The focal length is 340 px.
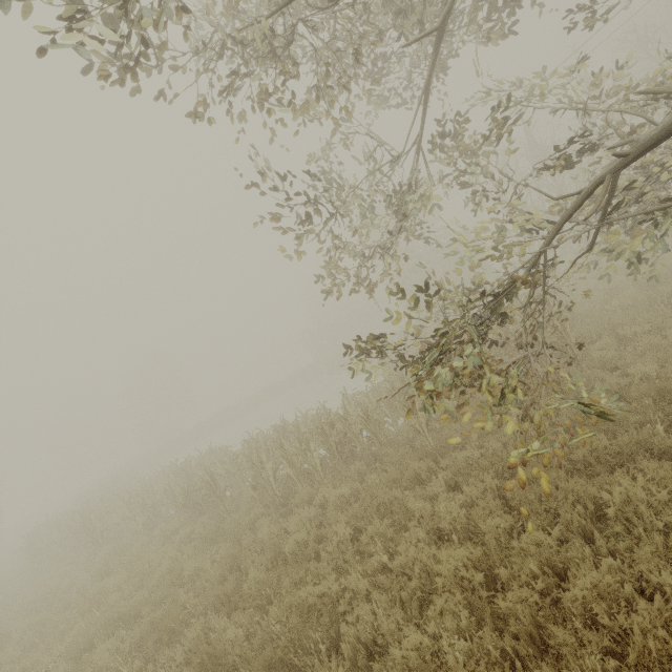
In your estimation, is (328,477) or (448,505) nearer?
(448,505)

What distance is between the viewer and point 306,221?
18.0ft

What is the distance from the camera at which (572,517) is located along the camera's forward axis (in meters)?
4.27

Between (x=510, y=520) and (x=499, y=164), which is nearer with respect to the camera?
(x=510, y=520)

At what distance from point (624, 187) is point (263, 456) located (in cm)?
952

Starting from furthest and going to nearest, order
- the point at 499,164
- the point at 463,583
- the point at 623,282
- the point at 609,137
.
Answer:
1. the point at 499,164
2. the point at 623,282
3. the point at 609,137
4. the point at 463,583

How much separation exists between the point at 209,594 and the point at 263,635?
1684 mm

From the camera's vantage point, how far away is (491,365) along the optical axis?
465 cm

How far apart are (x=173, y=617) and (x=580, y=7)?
1263 centimetres

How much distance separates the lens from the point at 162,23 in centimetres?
268

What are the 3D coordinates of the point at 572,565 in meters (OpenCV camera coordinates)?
(2.66, 2.58, 3.77)

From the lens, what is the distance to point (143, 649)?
654 cm

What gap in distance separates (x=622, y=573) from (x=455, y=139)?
24.3 ft

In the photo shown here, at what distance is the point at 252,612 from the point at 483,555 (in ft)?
12.1

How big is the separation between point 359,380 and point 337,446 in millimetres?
16732

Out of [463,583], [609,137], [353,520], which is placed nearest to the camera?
[463,583]

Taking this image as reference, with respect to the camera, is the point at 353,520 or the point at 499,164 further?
the point at 499,164

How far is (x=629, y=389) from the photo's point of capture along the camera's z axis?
6.39m

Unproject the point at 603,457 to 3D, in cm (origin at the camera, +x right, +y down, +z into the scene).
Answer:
(396, 180, 498)
